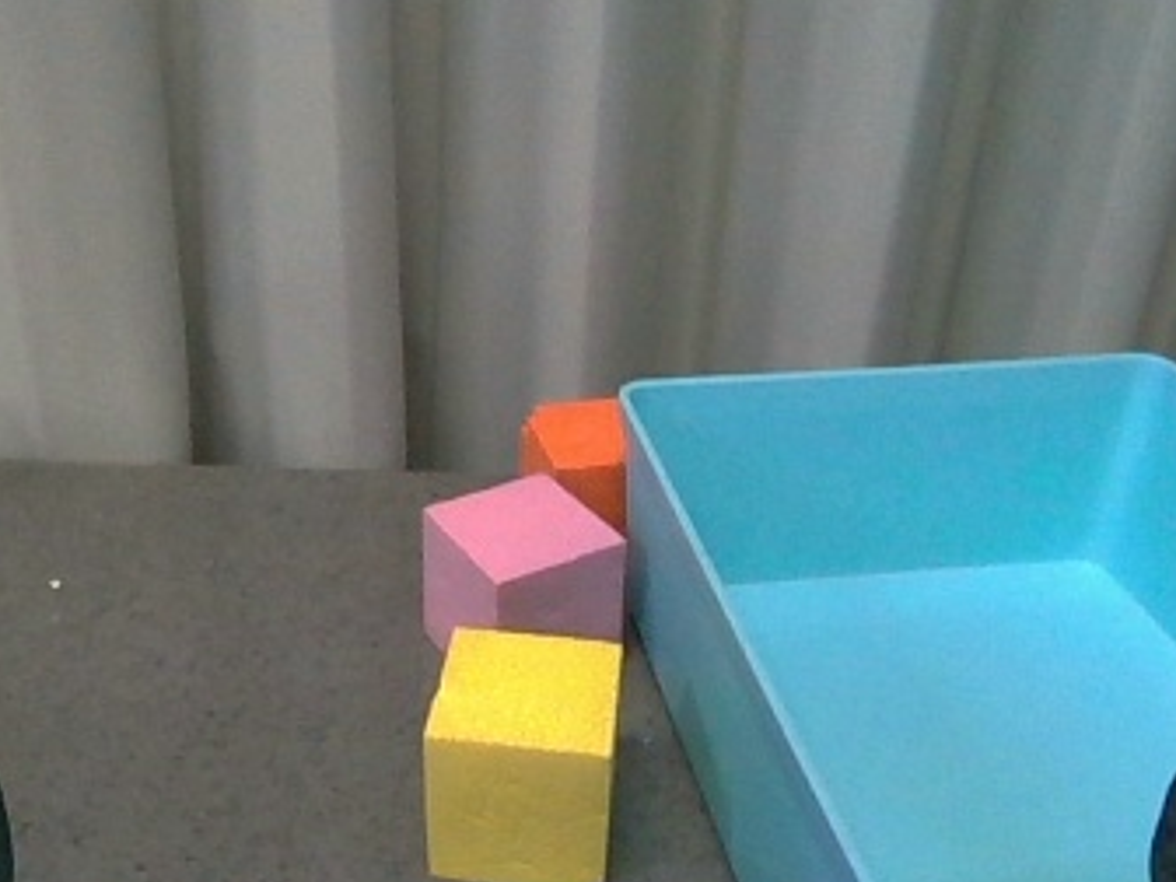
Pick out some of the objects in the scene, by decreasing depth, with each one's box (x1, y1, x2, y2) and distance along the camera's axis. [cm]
- orange cube: [522, 399, 626, 532]; 61.1 cm
- pink cube: [424, 472, 626, 648]; 52.3 cm

